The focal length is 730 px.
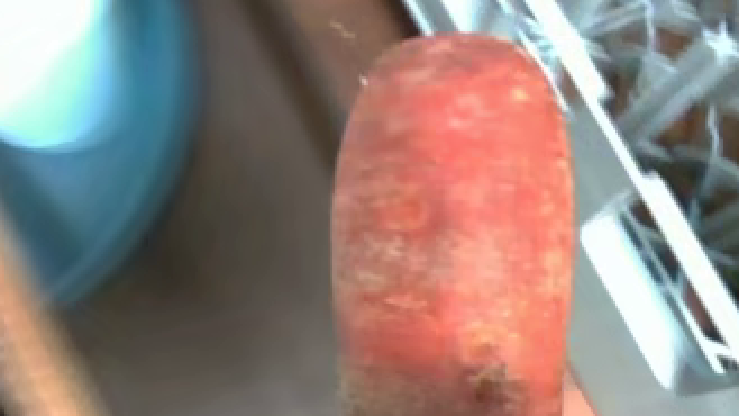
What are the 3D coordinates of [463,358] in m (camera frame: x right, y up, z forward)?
(0.010, -0.015, 0.072)

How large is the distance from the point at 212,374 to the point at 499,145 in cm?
21.8

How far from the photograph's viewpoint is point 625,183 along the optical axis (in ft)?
0.687

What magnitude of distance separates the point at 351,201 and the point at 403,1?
0.239m

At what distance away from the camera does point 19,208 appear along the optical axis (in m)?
0.279

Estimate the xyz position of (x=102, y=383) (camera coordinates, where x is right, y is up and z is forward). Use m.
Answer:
(-0.095, -0.063, 0.266)

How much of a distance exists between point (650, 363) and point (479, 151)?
185 mm

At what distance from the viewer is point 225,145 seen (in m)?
0.302

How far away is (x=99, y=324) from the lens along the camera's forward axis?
10.73 inches

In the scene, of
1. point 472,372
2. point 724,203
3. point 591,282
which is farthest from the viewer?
point 724,203

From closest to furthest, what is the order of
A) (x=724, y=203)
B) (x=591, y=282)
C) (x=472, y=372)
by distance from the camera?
1. (x=472, y=372)
2. (x=591, y=282)
3. (x=724, y=203)

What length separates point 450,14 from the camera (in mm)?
268

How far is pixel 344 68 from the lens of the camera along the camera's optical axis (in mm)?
317

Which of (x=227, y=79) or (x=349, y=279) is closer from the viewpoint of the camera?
(x=349, y=279)

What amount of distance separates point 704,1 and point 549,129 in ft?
1.028

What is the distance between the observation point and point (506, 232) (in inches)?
2.88

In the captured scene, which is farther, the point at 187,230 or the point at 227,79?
the point at 227,79

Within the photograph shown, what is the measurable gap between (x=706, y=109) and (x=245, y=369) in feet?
0.760

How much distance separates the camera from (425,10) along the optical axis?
0.940ft

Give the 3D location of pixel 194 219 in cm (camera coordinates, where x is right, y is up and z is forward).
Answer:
(-6.6, -0.5, 28.9)

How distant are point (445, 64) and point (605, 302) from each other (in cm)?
18.6

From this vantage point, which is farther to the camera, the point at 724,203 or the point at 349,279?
the point at 724,203

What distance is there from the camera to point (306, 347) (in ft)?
0.908
